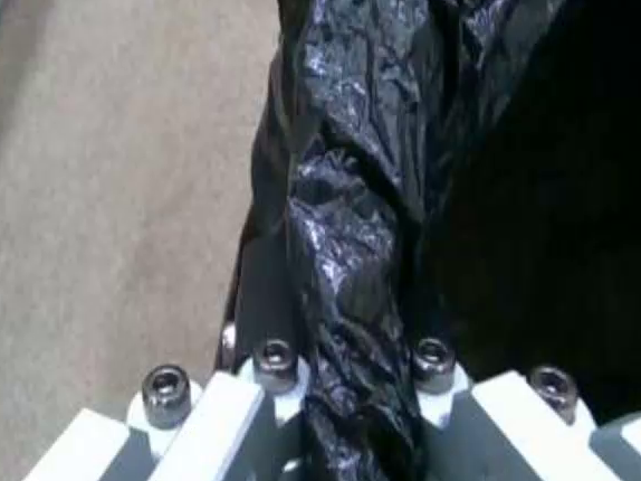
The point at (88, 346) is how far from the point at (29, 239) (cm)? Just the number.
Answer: 9.9
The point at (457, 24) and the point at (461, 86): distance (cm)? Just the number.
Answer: 1.0
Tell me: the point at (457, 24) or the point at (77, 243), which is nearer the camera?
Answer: point at (457, 24)
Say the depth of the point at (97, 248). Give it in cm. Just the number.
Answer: 46.6
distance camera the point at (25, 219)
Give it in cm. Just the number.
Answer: 47.4
